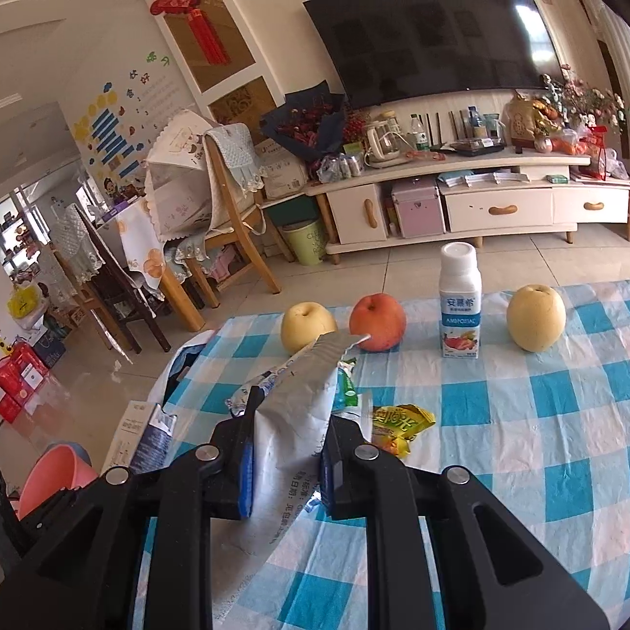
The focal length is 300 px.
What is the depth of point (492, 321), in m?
0.353
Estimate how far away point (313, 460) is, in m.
0.089
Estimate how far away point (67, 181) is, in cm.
384.0
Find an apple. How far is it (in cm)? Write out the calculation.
Position in the image: (378, 322)
Opposite edges: (362, 297), (393, 347)
Span in pixels = sqrt((393 - 362)^2 + (347 - 297)^2) = 59 px
Actual span ≈ 8.0 cm
Depth = focal length * actual span / span in pixels = 300 * 8.0 / 59 = 40.7 cm
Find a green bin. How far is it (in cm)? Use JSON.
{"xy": [304, 240], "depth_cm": 166.1}
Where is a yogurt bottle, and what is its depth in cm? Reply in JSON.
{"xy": [460, 310], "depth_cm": 29.3}
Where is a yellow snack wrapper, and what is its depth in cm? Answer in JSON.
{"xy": [401, 426], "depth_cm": 26.7}
